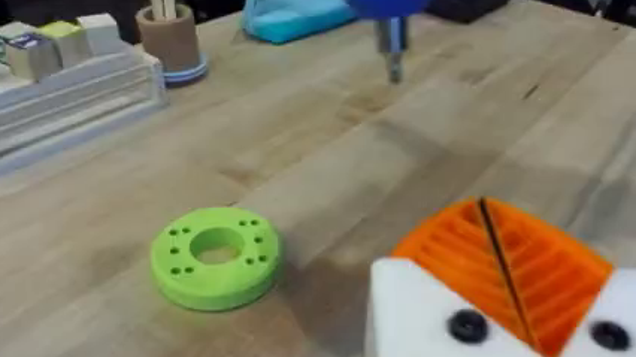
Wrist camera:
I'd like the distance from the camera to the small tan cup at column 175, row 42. I'd say 58.8cm.
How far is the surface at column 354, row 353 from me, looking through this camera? The depth is 33.6cm.
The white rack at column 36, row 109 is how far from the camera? That's 49.3cm.
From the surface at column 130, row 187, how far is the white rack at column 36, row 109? It's about 11.7cm.
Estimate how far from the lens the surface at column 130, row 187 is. Roughly 46.2cm from the viewpoint.
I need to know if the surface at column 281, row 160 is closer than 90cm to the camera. Yes.
